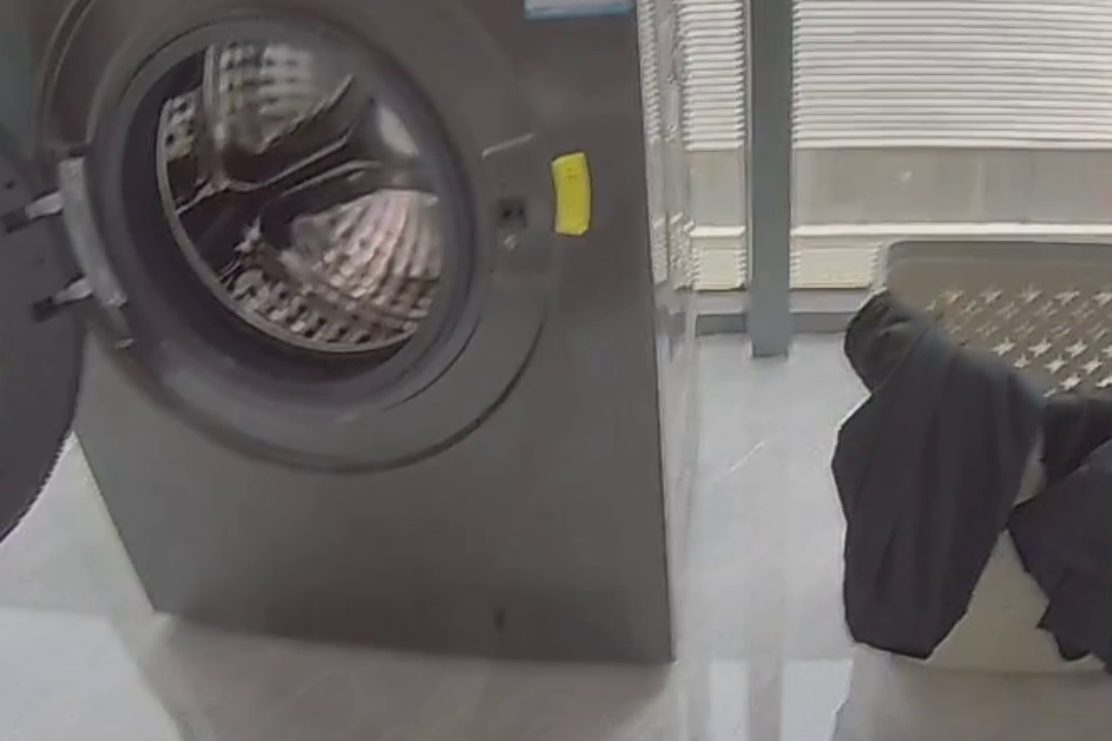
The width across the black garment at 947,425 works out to 14.2 cm.
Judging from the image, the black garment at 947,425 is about 23.6 cm long.
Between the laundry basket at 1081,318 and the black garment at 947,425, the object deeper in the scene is the laundry basket.
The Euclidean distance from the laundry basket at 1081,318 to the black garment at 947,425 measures 33.5 cm.
